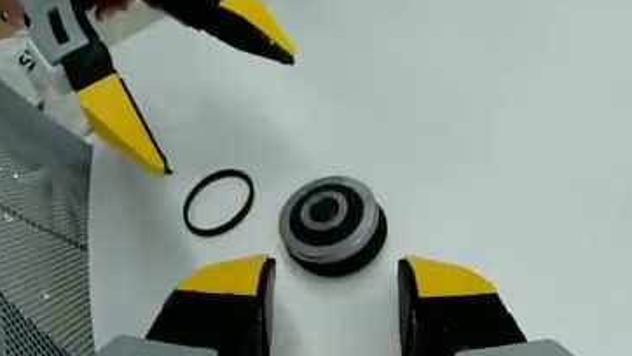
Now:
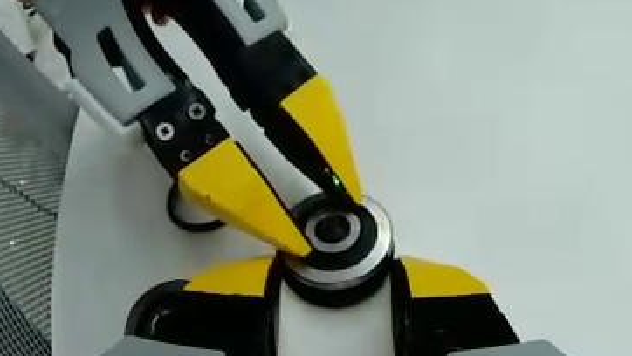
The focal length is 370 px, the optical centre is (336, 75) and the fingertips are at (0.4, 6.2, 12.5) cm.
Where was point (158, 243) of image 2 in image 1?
[181, 253]
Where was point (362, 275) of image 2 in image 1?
[355, 247]
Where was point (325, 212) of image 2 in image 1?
[317, 196]
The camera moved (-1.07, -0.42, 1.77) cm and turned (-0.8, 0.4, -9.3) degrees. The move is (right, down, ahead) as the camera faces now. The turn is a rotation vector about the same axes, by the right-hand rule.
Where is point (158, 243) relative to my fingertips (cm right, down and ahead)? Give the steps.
Same point in image 1: (181, 253)
Lens distortion: too large to triangulate
Depth ≈ 14.4 cm
Right of the camera ≈ -8.3 cm
Down from the camera ≈ 7.8 cm
From the fingertips = (right, down, depth) − fingertips = (-8.3, 7.8, 14.4) − (0.4, 6.2, 12.5) = (-8.7, 1.6, 1.9) cm
Between the fingers? no
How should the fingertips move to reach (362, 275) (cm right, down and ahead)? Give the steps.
Same point in image 1: (355, 247)
Lens distortion: too large to triangulate
Depth ≈ 11.0 cm
Right of the camera ≈ 0.9 cm
Down from the camera ≈ 6.6 cm
From the fingertips = (right, down, depth) − fingertips = (0.9, 6.6, 11.0) − (0.4, 6.2, 12.5) = (0.5, 0.4, -1.5) cm
Between the fingers? yes
